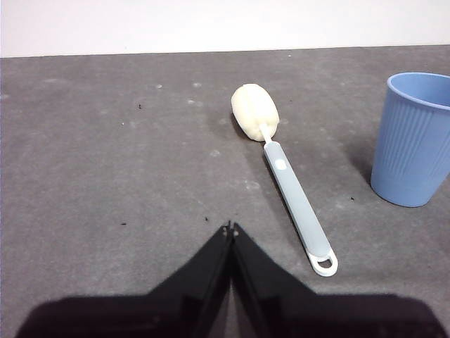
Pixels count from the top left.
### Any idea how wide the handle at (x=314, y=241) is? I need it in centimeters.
approximately 1.8 cm

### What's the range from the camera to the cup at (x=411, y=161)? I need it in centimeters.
approximately 27.5 cm

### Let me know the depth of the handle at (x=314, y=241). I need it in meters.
approximately 0.253 m

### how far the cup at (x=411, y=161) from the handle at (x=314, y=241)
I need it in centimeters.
approximately 11.1 cm

